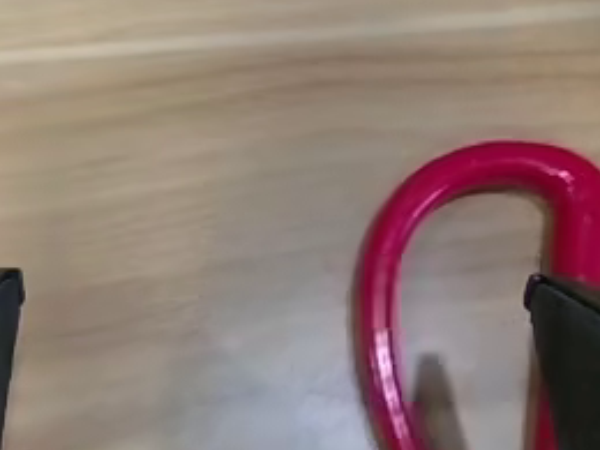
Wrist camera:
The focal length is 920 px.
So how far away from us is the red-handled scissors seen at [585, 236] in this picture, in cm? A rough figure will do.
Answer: 16
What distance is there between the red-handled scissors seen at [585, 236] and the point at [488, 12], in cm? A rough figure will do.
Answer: 5
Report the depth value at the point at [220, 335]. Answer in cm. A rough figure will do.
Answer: 16
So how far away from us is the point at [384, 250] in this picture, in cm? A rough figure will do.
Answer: 16
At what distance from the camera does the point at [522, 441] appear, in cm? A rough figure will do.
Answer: 16
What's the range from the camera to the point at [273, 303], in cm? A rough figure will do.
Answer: 16
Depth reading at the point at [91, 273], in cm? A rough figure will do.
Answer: 16
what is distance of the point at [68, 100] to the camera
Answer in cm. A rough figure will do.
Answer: 17
